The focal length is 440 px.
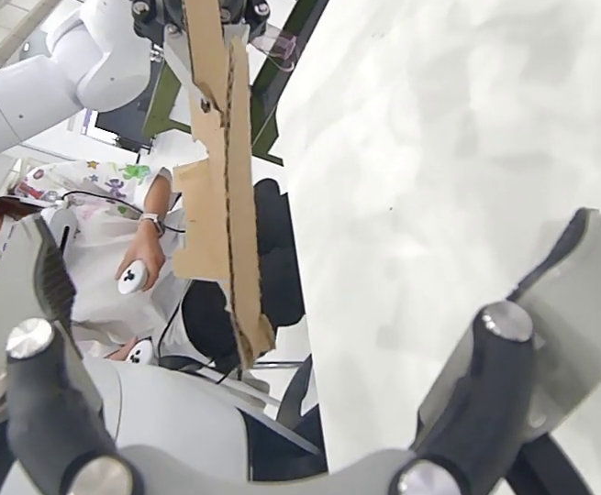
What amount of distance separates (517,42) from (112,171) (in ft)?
3.238

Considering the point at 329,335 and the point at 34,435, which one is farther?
the point at 329,335

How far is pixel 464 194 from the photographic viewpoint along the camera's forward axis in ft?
1.065

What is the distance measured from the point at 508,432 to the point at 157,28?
275mm

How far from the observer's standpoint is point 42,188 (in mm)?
972

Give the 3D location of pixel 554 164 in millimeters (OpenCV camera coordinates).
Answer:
(151, -49, 260)

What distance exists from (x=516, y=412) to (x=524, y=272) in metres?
0.216

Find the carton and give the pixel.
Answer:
(218, 204)

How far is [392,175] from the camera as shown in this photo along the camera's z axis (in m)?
0.412

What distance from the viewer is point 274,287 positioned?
87.6cm

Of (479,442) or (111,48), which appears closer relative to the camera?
(479,442)

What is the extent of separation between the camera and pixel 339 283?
1.524 feet

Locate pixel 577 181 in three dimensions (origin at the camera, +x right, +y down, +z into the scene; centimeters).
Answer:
(15.4, -3.6, 24.4)

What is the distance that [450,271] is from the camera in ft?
1.066

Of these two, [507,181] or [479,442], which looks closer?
[479,442]

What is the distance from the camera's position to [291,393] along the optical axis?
1.020 meters

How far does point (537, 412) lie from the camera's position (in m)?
0.084

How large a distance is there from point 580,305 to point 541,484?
0.033 meters
